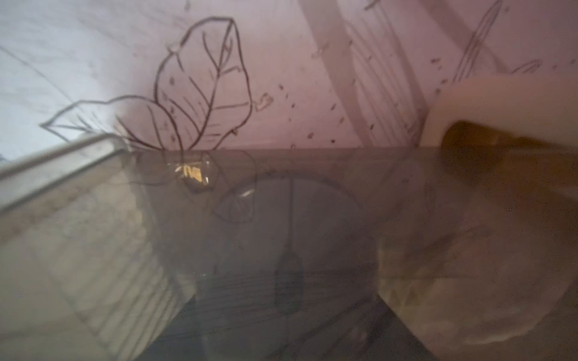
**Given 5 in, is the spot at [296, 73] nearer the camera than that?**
yes

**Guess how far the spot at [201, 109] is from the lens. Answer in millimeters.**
68 mm

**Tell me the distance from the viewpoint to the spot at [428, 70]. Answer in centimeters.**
7.3 cm

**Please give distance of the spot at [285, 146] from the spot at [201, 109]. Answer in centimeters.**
3.1 cm

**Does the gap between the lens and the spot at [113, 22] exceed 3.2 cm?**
yes

